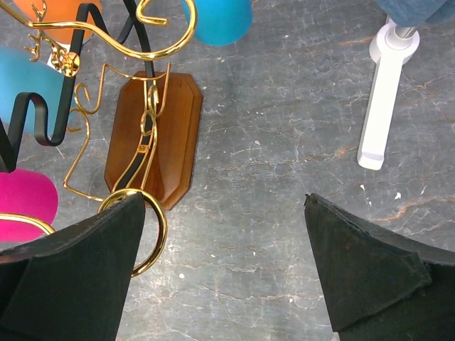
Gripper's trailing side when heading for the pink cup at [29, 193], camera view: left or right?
Right
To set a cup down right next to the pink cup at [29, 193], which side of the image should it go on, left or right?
Left
